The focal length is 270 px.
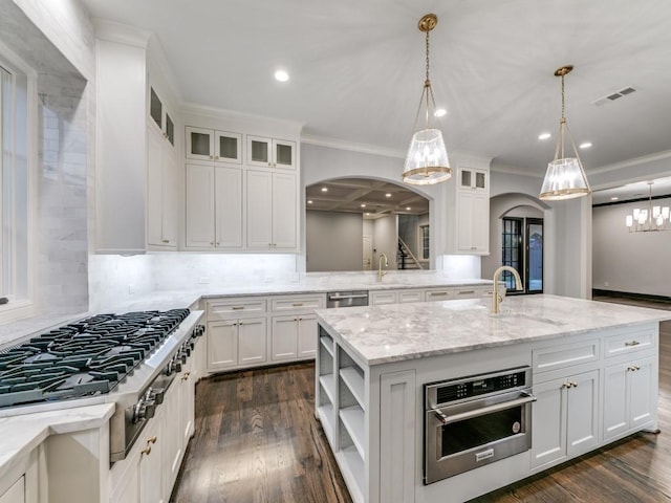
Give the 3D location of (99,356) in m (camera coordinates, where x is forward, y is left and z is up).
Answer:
(1.11, 0.96, -0.43)

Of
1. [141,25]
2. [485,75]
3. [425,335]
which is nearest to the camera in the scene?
[425,335]

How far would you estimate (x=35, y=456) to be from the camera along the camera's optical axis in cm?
74

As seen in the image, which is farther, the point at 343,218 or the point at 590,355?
the point at 343,218

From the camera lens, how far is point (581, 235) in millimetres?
5371

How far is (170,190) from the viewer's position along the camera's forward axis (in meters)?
2.67

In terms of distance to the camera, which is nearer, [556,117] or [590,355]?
[590,355]

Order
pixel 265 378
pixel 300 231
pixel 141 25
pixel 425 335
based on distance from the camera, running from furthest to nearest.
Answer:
1. pixel 300 231
2. pixel 265 378
3. pixel 141 25
4. pixel 425 335

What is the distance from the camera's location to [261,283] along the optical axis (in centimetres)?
364

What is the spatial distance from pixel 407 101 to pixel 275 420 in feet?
10.8

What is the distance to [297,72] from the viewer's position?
2432mm

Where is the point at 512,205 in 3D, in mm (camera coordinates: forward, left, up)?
(6508, -4221, 1090)

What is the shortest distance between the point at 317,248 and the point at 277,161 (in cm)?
436

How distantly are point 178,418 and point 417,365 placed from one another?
1413 mm

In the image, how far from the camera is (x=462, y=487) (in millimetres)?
1411

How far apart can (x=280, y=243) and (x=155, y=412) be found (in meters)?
2.36

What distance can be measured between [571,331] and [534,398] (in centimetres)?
46

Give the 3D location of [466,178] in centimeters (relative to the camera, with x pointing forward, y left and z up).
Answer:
(454, -218, 121)

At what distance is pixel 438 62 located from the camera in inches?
89.4

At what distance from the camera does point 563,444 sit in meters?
1.66

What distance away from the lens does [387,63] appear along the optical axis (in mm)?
2285

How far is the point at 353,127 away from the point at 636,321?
320cm

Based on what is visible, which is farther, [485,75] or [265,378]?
[265,378]
